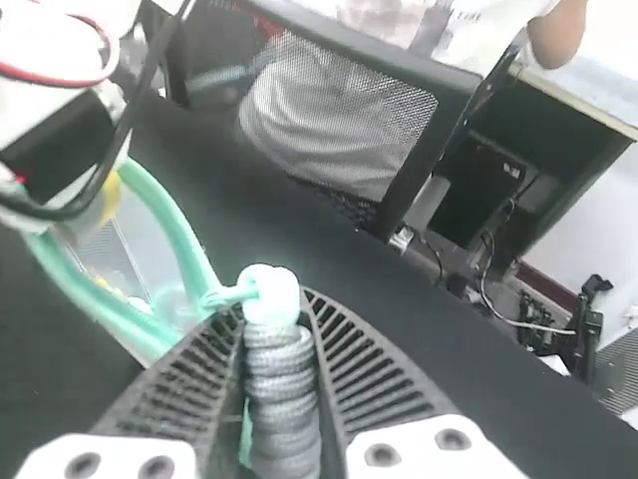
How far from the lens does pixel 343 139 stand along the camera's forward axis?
605 millimetres

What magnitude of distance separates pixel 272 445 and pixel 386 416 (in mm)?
37

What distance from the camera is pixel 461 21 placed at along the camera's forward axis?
56.2cm

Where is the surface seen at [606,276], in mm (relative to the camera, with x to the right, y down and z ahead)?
(837, 125, 1290)

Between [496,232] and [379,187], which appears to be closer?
[379,187]

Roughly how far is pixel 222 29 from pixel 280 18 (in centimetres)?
13.6

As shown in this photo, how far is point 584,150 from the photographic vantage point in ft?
3.739

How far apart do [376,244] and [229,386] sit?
0.419 m

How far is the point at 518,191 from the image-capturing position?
1.270 metres

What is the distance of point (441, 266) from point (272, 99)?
879 mm

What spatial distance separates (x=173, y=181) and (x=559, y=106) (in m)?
1.008

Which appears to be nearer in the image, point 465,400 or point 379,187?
point 465,400

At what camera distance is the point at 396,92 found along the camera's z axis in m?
0.500

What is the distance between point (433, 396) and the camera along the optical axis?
8.7cm

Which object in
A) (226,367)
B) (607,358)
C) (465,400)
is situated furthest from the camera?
(607,358)

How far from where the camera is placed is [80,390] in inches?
11.85

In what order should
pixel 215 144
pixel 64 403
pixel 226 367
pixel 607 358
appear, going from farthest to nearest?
pixel 607 358 > pixel 215 144 > pixel 64 403 > pixel 226 367

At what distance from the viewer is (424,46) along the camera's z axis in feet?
1.951

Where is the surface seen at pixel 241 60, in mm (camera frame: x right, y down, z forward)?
(-94, -232, 611)

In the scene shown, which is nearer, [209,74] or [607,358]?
[209,74]

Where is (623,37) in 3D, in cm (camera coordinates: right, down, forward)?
(74.6, -46.7, 107.8)

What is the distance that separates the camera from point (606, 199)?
1233mm

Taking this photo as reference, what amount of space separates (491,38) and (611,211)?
909mm
